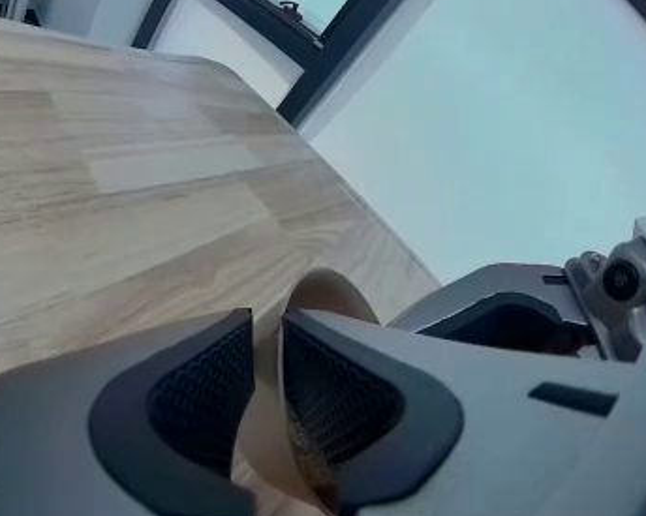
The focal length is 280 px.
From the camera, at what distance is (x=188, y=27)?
889 millimetres

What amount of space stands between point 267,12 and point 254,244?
958mm

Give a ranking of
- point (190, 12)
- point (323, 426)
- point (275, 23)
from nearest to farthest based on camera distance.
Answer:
1. point (323, 426)
2. point (275, 23)
3. point (190, 12)

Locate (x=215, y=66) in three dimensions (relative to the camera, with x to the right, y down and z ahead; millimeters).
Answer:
(-253, -453, 538)

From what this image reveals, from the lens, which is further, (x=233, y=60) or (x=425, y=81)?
(x=233, y=60)

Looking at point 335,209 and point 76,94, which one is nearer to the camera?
point 76,94

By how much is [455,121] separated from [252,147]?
67.4cm

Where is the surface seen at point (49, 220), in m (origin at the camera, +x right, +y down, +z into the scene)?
(-0.190, -0.013, 0.145)

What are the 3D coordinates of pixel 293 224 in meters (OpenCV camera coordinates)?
(-0.038, -0.043, 0.371)

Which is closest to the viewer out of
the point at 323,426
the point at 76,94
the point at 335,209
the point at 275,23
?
the point at 323,426

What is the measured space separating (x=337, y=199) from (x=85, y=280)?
1.423ft

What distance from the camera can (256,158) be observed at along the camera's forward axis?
1.331 feet

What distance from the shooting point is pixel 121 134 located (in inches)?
9.06

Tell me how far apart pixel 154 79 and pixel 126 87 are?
7.5 cm

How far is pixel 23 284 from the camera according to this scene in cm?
11.8

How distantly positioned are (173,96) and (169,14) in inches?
45.74

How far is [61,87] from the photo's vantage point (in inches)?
7.44

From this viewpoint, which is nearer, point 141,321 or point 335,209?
point 141,321

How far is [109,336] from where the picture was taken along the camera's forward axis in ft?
0.49

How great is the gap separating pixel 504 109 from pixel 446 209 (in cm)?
35.3

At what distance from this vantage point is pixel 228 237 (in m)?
0.27

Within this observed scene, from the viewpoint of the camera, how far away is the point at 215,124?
379mm

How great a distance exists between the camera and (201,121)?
1.177ft
